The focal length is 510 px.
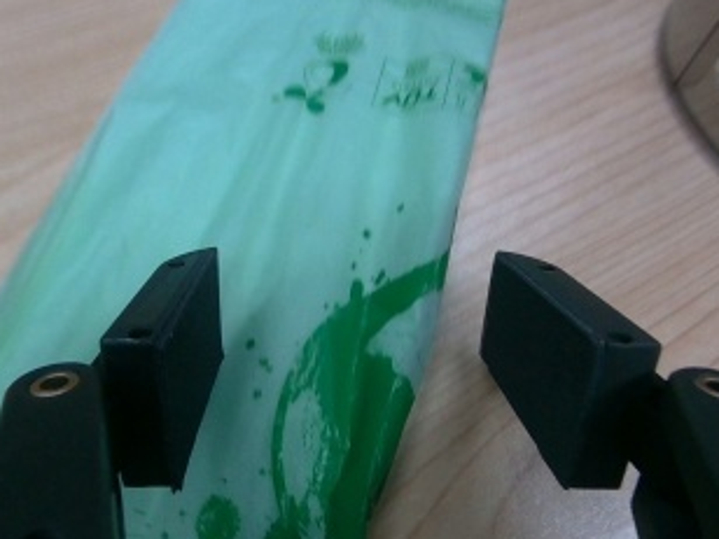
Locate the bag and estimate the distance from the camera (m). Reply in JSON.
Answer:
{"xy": [304, 227], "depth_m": 0.124}

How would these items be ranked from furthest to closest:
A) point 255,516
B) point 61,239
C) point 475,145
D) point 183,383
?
point 475,145 → point 61,239 → point 255,516 → point 183,383

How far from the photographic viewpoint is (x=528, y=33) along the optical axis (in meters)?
0.165

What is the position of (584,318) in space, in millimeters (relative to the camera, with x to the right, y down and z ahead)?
(31, 7, 73)

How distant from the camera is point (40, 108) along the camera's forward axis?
0.446ft

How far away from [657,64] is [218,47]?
133mm

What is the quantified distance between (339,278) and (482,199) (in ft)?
0.142

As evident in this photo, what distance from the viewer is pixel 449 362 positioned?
0.111 meters

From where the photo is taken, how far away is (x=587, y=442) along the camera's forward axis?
0.072 m

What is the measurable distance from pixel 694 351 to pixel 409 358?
6.2cm

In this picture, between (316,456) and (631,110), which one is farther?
(631,110)

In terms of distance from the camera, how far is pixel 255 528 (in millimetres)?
92

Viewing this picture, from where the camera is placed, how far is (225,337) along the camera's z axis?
0.107 m

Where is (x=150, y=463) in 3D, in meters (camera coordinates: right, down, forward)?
(-0.028, 0.026, 0.065)

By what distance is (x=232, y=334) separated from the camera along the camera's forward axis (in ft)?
0.356

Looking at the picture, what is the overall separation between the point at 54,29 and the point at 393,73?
4.26 inches

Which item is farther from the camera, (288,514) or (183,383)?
(288,514)

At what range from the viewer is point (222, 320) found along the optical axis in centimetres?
11.0
